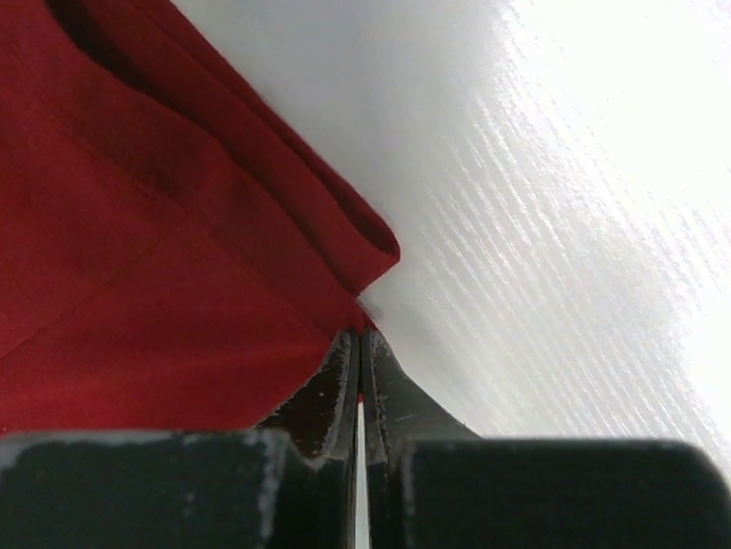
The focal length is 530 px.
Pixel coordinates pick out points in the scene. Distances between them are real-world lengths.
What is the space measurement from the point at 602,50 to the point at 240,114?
0.09 m

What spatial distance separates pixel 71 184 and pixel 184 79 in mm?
45

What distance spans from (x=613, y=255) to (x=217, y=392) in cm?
13.2

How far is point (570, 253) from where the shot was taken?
14.9 centimetres

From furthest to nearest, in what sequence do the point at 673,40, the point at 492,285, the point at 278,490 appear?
the point at 492,285, the point at 673,40, the point at 278,490

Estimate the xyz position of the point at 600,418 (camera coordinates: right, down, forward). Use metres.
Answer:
(0.079, 0.048, 0.176)

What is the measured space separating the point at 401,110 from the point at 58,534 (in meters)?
0.12

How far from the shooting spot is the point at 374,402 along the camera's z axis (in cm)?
9.3

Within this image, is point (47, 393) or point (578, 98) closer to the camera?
point (578, 98)

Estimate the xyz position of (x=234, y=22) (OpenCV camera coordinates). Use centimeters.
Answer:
(-3.4, -6.5, 13.6)

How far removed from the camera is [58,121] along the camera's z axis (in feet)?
0.47

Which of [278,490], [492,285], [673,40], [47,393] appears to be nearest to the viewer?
[278,490]

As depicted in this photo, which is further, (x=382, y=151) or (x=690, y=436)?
(x=690, y=436)

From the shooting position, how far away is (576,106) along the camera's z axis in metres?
0.13

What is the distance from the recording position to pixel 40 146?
145 mm

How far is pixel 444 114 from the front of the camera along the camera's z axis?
137 millimetres

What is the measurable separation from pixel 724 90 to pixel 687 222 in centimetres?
3.3

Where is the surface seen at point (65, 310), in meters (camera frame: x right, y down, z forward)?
(-0.097, 0.012, 0.169)

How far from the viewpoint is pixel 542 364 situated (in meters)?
0.17

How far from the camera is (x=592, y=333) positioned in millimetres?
160

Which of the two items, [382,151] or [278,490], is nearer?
[278,490]

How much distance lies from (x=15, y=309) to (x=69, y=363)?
2.4cm

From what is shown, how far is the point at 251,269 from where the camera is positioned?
0.16 metres
